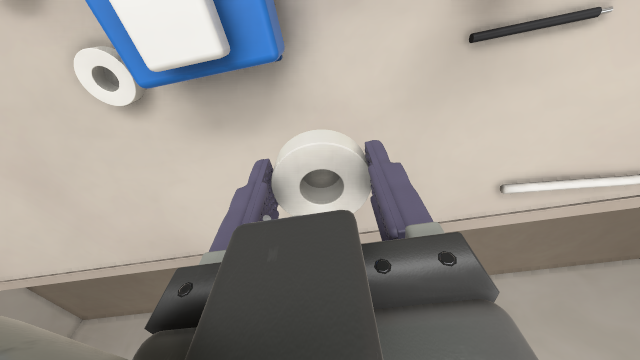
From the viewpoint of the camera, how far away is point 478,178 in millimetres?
385

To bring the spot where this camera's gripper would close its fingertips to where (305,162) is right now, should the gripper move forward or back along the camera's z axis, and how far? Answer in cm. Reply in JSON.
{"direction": "back", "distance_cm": 2.4}

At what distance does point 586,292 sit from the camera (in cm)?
166.8

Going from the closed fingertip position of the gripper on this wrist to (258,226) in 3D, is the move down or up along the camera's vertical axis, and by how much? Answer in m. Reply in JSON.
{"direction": "down", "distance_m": 0.020}

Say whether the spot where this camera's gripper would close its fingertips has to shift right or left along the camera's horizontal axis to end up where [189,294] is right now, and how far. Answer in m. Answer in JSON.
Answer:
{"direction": "left", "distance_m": 0.040}

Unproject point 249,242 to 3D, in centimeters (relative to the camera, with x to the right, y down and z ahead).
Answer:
(-1.6, 1.4, 5.3)

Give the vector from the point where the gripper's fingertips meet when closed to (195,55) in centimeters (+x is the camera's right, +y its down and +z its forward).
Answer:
(-10.3, -9.5, 3.3)

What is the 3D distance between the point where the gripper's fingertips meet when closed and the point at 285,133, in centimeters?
19.1

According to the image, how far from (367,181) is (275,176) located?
5.7 centimetres

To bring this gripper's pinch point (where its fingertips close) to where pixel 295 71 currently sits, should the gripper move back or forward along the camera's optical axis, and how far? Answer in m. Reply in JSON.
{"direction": "forward", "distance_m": 0.126}

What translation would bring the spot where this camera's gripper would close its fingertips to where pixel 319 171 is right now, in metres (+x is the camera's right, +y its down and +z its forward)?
(0.000, 0.003, 0.002)

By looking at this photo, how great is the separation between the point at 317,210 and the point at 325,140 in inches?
2.03

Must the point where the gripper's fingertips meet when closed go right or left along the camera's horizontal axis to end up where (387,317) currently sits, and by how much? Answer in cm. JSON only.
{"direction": "right", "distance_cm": 1.6}

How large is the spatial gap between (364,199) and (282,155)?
6.1 cm

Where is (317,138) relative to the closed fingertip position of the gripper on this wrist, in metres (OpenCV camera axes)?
(-0.001, -0.015, -0.026)

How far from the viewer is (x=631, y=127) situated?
1.097 feet

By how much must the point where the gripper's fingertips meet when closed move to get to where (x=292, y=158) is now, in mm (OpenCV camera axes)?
(-16, -4, -25)

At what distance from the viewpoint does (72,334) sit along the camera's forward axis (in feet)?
7.093

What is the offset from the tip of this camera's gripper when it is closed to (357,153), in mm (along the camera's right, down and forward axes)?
(22, -7, -25)

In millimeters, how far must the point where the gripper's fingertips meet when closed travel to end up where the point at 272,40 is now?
138
